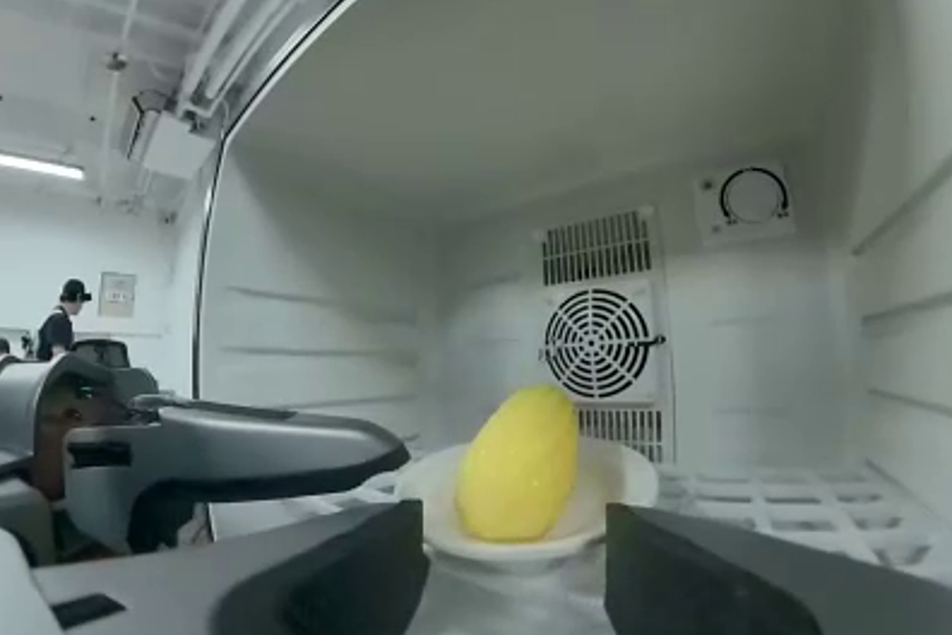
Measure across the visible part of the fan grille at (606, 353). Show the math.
Real span ~ 8.3 cm
Endpoints: (558, 304), (636, 383)
Apparent span = sqrt((636 - 558)**2 + (383 - 304)**2) = 111 px
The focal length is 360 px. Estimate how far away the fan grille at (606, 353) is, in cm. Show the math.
Distance from the camera = focal length * real span / apparent span = 360 * 8.3 / 111 = 26.9 cm
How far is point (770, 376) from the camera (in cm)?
20.2
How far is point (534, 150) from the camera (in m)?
0.24
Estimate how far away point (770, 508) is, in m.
0.14
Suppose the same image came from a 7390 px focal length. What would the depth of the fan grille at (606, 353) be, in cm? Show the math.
Distance from the camera = focal length * real span / apparent span = 7390 * 8.3 / 111 = 552.6 cm
